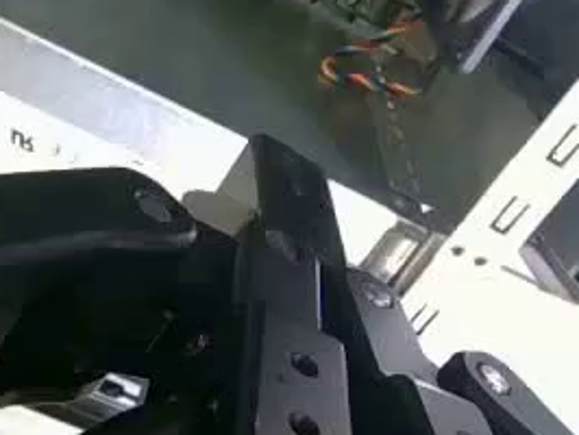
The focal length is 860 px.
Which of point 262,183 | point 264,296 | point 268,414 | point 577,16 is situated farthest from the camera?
point 577,16

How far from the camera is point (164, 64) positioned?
0.23 m

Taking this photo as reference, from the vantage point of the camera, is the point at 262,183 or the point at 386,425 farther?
the point at 262,183

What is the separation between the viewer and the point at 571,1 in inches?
8.08

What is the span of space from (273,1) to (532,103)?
0.15 meters

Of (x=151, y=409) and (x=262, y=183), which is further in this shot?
(x=262, y=183)

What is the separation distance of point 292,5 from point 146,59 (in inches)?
5.10

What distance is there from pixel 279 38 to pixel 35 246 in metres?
0.22

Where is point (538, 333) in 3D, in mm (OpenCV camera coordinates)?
(130, 61, 458)

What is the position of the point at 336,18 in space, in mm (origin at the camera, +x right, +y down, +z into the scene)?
(19, -81, 353)

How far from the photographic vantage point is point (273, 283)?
10.8 centimetres

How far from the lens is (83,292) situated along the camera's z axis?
0.330 ft

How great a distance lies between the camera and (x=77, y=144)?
219mm

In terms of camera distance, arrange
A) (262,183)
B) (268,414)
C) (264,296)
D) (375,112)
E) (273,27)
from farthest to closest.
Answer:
(273,27)
(375,112)
(262,183)
(264,296)
(268,414)

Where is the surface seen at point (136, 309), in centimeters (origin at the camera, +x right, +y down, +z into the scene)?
(-1.9, 1.2, 10.8)

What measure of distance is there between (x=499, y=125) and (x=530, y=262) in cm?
20.3

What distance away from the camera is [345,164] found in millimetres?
239

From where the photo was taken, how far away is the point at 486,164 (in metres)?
0.22

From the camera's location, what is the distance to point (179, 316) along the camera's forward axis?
0.11 meters

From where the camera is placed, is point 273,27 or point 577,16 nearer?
point 577,16

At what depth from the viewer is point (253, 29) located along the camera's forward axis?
0.29 meters

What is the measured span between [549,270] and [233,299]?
33.7 cm

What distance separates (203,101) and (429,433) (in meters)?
0.15
